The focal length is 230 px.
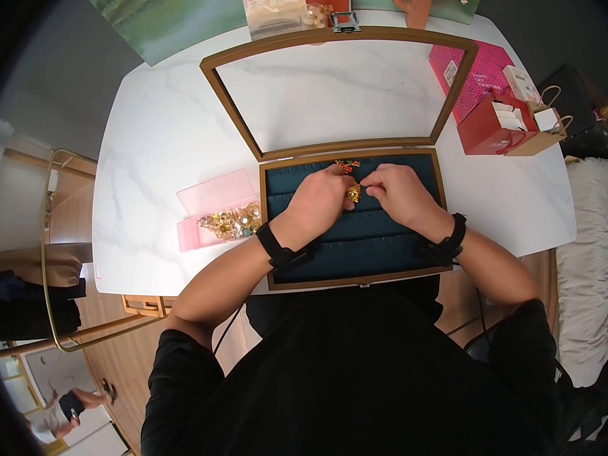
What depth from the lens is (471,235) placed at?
0.282 metres

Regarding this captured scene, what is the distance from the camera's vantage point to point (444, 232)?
0.958 feet

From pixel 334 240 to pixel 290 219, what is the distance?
0.114 metres

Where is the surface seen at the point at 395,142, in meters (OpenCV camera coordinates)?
(0.171, -0.166, 0.402)

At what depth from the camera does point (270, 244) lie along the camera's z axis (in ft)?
1.072

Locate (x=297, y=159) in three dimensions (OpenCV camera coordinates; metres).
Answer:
(-0.015, -0.131, 0.437)

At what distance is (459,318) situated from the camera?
931 mm

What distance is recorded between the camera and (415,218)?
0.313 metres

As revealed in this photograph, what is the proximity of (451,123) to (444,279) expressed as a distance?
2.895 ft

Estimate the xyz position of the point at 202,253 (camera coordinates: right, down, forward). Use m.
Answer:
(-0.228, 0.054, 0.484)

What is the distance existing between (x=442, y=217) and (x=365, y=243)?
152 millimetres

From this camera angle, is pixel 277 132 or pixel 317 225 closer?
pixel 317 225

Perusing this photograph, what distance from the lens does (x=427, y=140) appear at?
0.390m

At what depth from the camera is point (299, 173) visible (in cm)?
44.3

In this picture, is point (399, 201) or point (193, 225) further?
point (193, 225)

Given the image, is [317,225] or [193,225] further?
[193,225]

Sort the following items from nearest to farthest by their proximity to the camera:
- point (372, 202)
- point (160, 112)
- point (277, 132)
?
point (372, 202), point (277, 132), point (160, 112)

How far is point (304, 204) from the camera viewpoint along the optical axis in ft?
1.110

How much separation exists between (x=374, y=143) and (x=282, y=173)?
0.187 metres

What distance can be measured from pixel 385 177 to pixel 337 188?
79mm

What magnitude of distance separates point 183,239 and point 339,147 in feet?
1.286

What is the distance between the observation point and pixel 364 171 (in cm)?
42.2

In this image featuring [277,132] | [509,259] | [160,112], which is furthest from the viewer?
[160,112]
